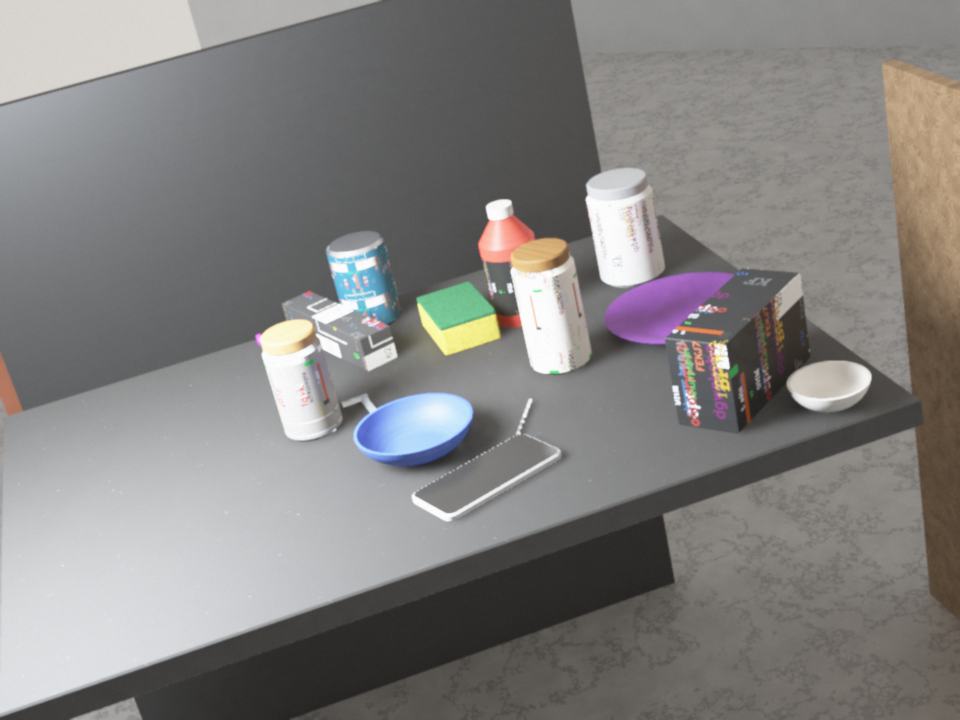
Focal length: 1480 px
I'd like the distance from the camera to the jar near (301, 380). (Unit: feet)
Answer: around 5.3 feet
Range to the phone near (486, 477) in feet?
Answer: around 4.8 feet
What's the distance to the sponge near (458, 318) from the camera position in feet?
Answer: around 5.8 feet
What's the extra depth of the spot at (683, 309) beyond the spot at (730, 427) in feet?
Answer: around 0.9 feet
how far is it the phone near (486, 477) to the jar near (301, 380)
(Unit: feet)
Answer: around 0.8 feet
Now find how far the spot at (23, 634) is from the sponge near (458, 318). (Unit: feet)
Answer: around 2.0 feet
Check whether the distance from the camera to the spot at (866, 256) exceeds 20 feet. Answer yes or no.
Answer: no
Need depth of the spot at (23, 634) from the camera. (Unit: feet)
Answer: around 4.6 feet
